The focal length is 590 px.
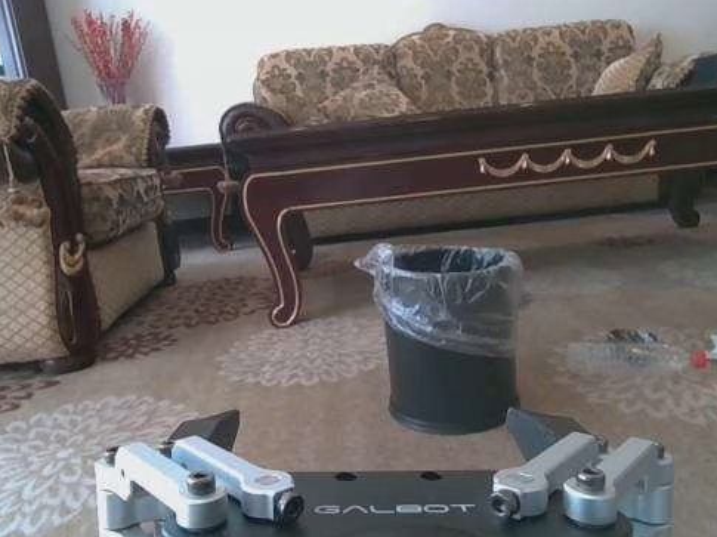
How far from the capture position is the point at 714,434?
854 millimetres

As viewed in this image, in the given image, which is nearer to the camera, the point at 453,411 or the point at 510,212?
the point at 453,411

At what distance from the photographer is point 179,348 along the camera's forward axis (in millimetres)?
1473

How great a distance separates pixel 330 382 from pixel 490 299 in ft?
1.40

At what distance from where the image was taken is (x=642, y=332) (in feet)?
3.81

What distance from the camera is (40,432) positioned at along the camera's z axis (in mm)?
1071

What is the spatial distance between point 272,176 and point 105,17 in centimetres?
249.9

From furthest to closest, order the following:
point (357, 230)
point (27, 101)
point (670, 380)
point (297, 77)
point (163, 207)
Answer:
point (297, 77), point (357, 230), point (163, 207), point (27, 101), point (670, 380)

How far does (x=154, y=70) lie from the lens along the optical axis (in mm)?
3381

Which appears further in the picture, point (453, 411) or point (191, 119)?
point (191, 119)

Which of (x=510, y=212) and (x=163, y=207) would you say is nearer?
(x=163, y=207)

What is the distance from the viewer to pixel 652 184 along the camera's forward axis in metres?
2.67

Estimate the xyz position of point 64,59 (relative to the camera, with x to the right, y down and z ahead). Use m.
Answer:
(-1.695, -1.200, 3.344)

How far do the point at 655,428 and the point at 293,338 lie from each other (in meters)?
0.85

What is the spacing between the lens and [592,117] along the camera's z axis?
4.855 feet

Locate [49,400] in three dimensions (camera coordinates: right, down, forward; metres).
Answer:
(-0.661, 0.282, 1.219)

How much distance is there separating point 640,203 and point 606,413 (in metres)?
2.06

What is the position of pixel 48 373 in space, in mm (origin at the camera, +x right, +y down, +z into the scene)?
(-744, 252, 1369)

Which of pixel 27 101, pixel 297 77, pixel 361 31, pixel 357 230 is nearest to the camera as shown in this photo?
pixel 27 101

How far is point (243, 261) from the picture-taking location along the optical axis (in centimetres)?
252.4

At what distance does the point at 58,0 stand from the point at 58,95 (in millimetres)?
543

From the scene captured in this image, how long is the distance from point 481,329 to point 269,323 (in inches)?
33.40

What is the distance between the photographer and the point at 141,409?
3.724ft
